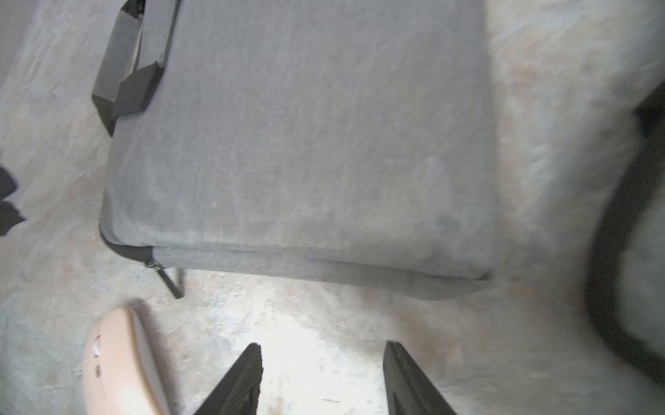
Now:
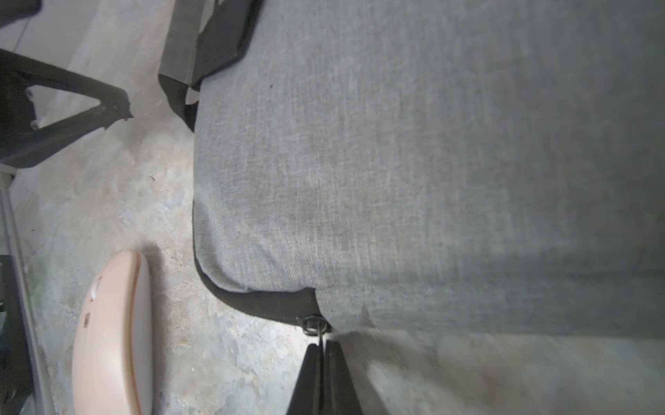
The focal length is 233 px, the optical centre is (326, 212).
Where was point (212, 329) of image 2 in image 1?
[207, 339]
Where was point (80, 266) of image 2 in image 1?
[53, 345]
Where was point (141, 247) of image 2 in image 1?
[124, 304]
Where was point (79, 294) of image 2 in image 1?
[61, 368]
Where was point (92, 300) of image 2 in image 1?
[97, 355]
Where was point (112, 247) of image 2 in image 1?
[90, 315]
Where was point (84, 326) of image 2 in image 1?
[97, 376]
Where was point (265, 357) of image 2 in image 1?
[250, 339]
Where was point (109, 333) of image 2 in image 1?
[123, 371]
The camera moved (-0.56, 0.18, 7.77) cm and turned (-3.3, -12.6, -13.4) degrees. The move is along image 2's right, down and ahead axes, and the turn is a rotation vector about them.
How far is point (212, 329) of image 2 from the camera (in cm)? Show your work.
In image 1: (207, 339)
Lens distortion: small, but non-square pixels can throw off triangulation
Estimated depth ~ 13.3 cm
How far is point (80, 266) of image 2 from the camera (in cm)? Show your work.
In image 1: (53, 345)
Lens distortion: small, but non-square pixels can throw off triangulation
Estimated depth ~ 21.9 cm
